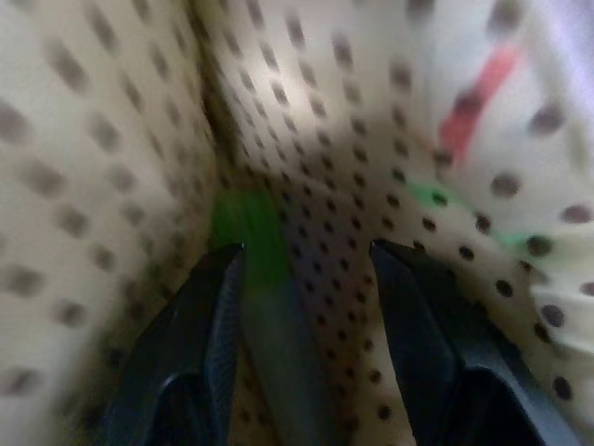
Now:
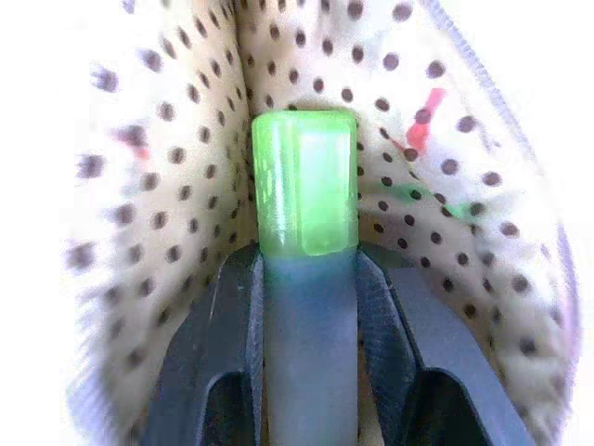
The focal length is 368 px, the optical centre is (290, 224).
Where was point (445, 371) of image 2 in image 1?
on the gripper
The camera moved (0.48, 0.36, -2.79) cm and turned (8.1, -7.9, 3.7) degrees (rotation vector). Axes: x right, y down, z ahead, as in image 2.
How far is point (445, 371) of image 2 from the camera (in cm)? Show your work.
Same point in image 1: it moves with the camera, so can't triangulate
Depth by eye ~ 5.7 cm
